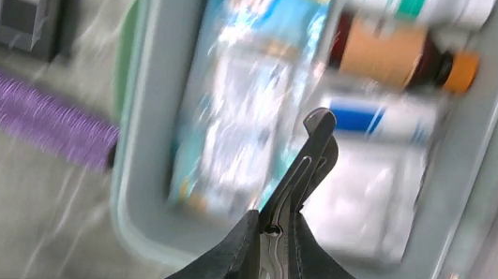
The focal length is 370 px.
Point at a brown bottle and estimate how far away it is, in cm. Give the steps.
Location: (399, 57)
Opposite edges: (334, 40), (476, 72)
Apparent span = √((476 - 334)² + (72 - 40)²) = 146 px
True span ≈ 9.9 cm
Depth = focal length · true span / apparent span = 370 · 9.9 / 146 = 25.1 cm
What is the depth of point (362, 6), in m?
0.250
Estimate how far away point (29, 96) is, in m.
0.299
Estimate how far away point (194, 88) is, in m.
0.292
